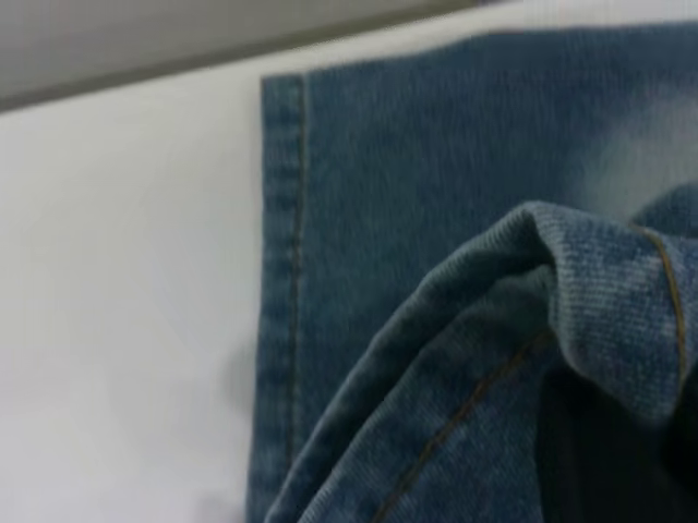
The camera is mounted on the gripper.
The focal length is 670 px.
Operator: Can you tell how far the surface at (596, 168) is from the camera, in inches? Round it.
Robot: 10
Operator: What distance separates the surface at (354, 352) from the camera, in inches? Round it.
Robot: 9
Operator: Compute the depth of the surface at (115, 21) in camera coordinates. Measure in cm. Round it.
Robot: 28
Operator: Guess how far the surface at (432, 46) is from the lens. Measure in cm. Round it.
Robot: 27
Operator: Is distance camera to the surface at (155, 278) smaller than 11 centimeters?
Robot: nope
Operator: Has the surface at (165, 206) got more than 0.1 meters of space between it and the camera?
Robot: yep
